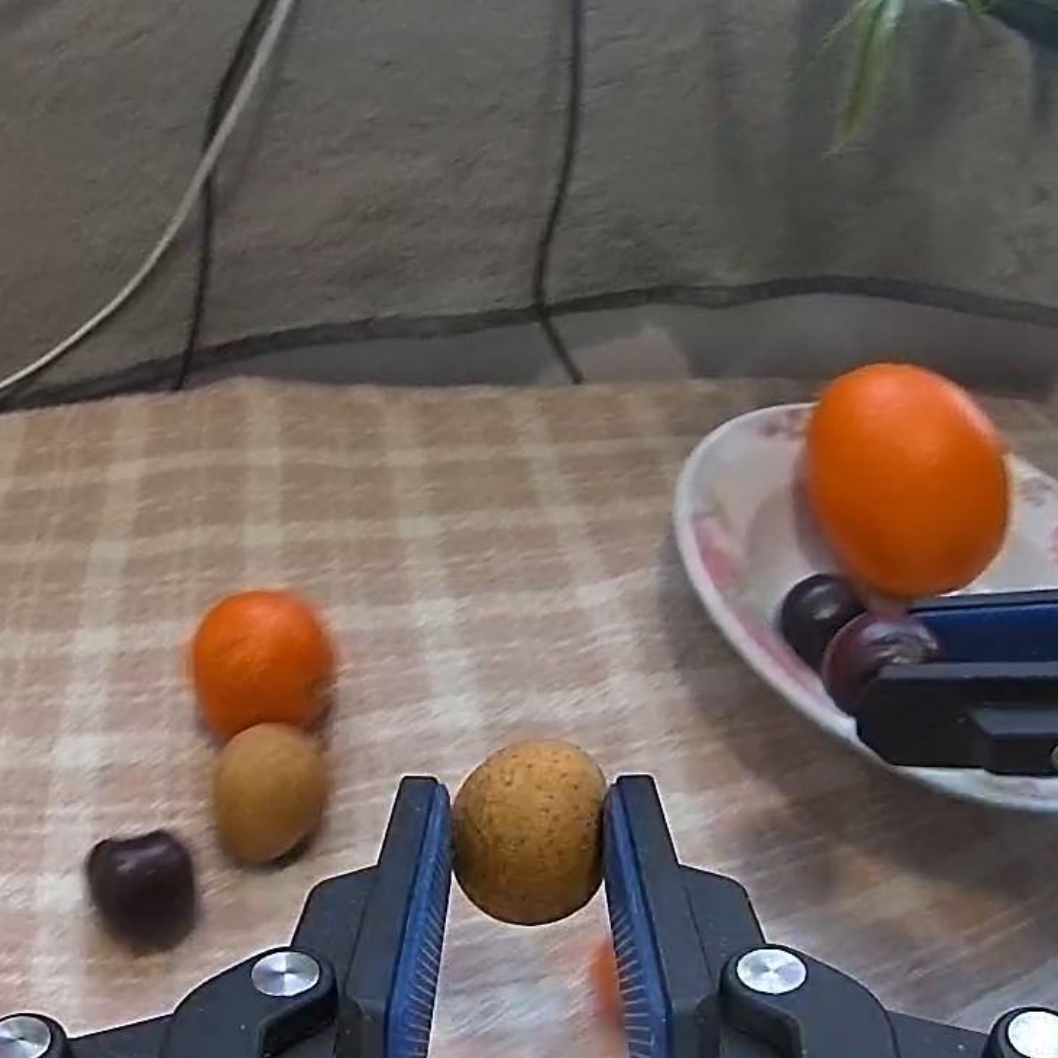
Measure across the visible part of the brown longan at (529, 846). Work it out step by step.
True size: about 2.7 cm
Edge pixels: (529, 741), (529, 927)
Apparent size = 927 - 741 = 186 px
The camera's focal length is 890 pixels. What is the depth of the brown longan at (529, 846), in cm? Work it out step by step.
Distance = focal length * true size / apparent size = 890 * 2.7 / 186 = 12.9 cm
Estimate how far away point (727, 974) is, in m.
0.079
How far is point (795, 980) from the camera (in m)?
0.076
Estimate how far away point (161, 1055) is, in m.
0.065
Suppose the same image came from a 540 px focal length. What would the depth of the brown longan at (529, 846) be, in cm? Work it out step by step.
Distance = focal length * true size / apparent size = 540 * 2.7 / 186 = 7.8 cm
